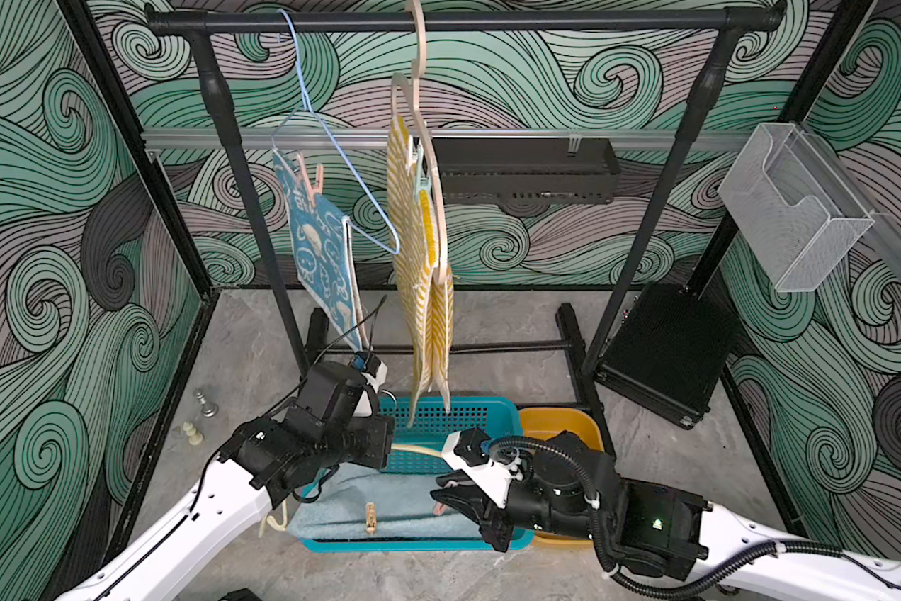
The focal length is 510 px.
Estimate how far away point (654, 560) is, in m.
0.477
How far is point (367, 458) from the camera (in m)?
0.671
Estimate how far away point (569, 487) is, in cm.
47.7
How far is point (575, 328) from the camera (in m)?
1.122
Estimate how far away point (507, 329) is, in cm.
116.1
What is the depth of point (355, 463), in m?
0.676
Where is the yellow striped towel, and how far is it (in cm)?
(428, 302), 63.2 cm
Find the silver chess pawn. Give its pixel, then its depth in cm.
(210, 409), 100.4 cm
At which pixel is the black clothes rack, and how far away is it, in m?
(593, 352), 0.976 m
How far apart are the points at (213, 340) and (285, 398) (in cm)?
64.6
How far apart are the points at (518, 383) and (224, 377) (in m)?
0.614
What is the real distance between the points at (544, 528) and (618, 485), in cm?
9.6
